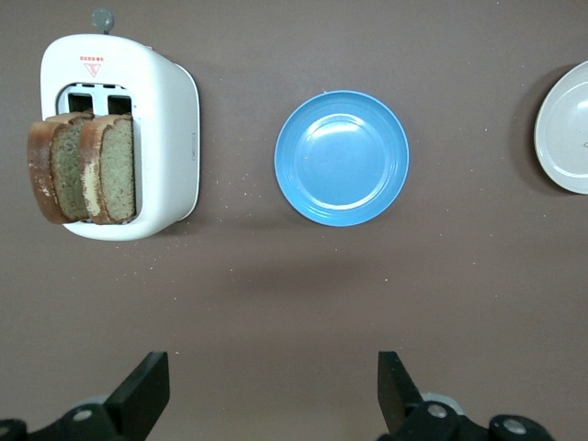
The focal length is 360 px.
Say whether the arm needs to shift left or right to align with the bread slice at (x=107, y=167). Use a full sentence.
The side of the gripper that the bread slice at (x=107, y=167) is on is the left.
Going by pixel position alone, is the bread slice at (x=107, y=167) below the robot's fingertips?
No.
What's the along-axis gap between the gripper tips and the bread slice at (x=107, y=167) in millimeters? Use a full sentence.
Ignoring sideways offset, the bread slice at (x=107, y=167) is ahead of the fingertips along the approach axis by 176 millimeters.
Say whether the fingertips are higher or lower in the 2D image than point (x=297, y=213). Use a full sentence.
In the 2D image, the fingertips appear lower than point (x=297, y=213).
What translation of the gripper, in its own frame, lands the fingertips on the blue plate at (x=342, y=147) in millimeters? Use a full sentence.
The displacement from the fingertips to the blue plate in the end-effector frame is 77 millimeters to the right, 145 millimeters up and 386 millimeters forward.
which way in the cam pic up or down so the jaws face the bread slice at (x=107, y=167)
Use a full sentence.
In the wrist camera image, pointing straight at the bread slice at (x=107, y=167) requires the gripper to move up.
